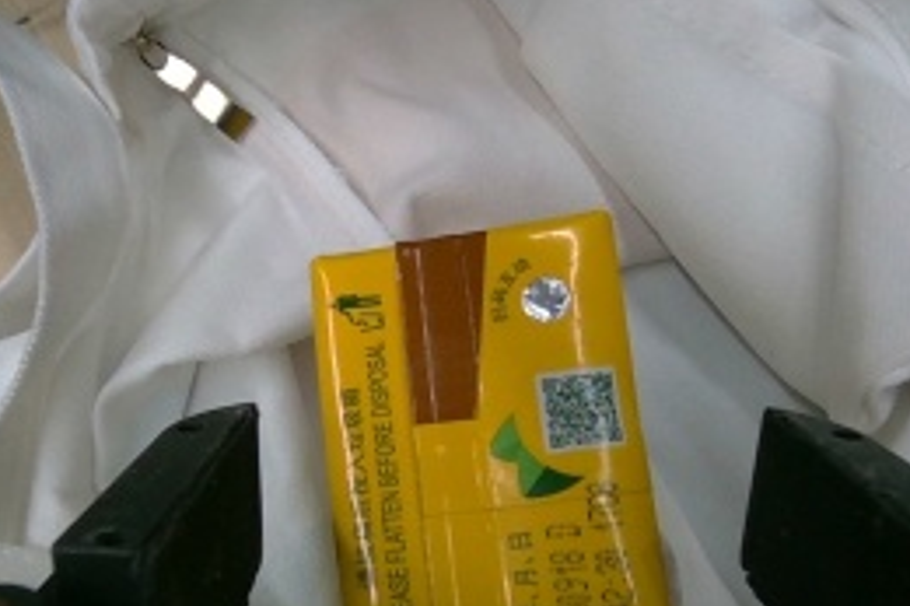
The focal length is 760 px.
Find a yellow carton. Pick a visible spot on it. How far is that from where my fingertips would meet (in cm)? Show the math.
Where the fingertips would meet: at (489, 440), depth ≈ 11.2 cm
Yellow carton: at (495, 523), depth ≈ 9.1 cm
Forward = object depth - fingertip depth = 9.1 - 11.2 = -2.1 cm
Right of the fingertips ≈ -0.1 cm
Down from the fingertips ≈ 0.9 cm
Straight-line distance = √(forward² + right² + down²) = √((-2.1)² + (-0.1)² + 0.9²) = 2.3 cm
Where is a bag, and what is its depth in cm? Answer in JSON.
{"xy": [897, 250], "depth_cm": 15.7}
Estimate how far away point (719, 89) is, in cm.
18.4
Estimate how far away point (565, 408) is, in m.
0.093
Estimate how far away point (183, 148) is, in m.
0.195
